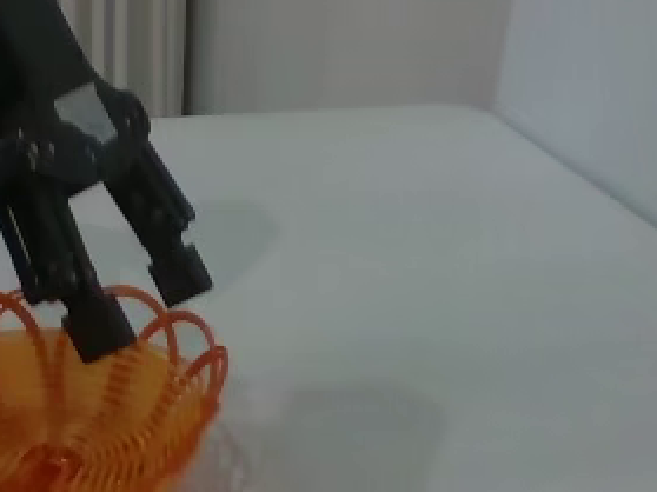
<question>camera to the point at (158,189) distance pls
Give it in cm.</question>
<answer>45.8 centimetres</answer>
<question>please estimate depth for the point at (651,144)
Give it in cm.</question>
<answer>72.8 centimetres</answer>
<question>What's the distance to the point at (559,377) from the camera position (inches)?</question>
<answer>22.4 inches</answer>
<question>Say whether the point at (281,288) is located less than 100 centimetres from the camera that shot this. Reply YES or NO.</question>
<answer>YES</answer>
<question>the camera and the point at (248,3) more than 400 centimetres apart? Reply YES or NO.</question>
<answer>NO</answer>
